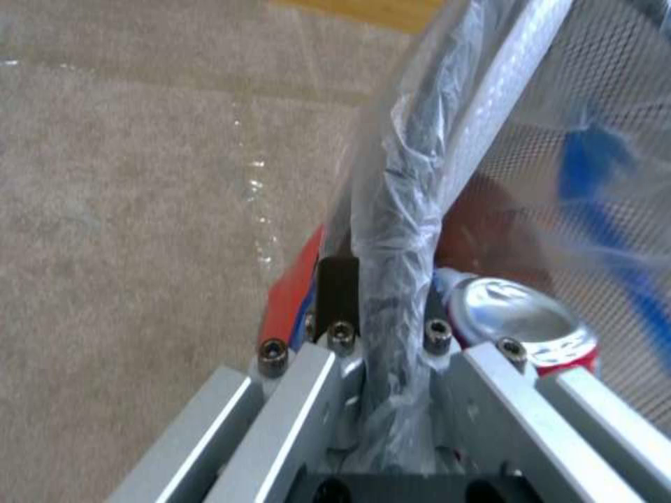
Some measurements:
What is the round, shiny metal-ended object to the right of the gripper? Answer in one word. Can
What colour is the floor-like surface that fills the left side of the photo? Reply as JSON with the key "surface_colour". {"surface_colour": "beige-brown"}
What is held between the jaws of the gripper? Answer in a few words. Clear, crinkled plastic
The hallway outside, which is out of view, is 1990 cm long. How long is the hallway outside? The hallway outside is 1990 cm long.
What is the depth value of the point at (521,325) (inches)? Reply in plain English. The picture puts the point at (521,325) at a depth of 6.0 inches.
